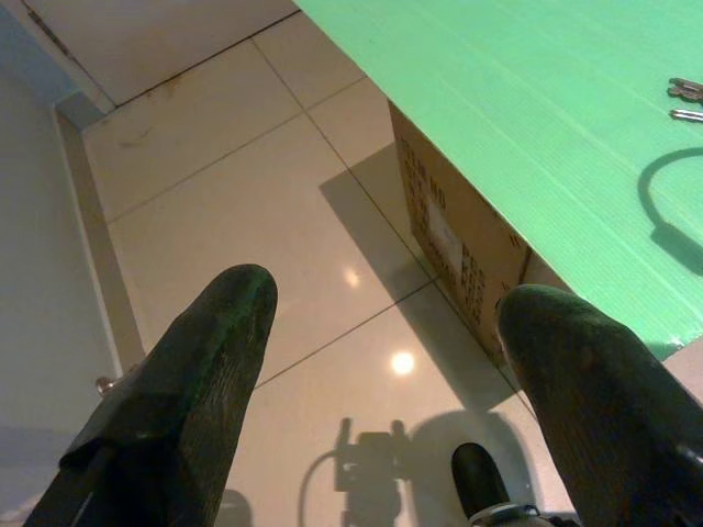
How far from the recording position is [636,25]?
1.004 ft

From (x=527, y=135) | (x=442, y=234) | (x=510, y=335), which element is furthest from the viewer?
(x=442, y=234)

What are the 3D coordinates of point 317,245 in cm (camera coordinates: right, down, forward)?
(-6.9, -4.0, 87.0)

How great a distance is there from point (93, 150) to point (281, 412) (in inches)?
32.45

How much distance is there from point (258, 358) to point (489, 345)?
25.76 inches

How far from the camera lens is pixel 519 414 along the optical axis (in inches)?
26.87

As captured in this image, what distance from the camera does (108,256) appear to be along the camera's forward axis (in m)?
0.919

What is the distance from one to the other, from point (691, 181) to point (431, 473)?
22.28 inches

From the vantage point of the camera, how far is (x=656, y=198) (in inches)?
9.53

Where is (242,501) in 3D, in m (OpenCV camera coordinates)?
(-0.177, 0.378, 0.704)

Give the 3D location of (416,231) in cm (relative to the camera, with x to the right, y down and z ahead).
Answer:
(11.6, -6.3, 80.2)

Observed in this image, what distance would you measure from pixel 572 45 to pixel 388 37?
0.140m

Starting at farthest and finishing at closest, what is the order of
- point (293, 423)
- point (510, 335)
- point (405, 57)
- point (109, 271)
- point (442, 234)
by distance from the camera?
1. point (109, 271)
2. point (293, 423)
3. point (442, 234)
4. point (405, 57)
5. point (510, 335)

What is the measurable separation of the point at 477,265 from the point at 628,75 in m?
0.275

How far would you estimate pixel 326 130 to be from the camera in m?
0.969

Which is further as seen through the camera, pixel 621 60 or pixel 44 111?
pixel 44 111

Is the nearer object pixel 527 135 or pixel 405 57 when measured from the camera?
pixel 527 135

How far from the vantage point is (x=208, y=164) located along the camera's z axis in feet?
3.259

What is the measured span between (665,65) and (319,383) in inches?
25.16

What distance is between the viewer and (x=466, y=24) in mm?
344

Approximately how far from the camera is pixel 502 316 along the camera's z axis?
0.097 meters

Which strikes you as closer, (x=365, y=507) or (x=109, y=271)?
(x=365, y=507)

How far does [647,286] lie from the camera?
0.222 meters
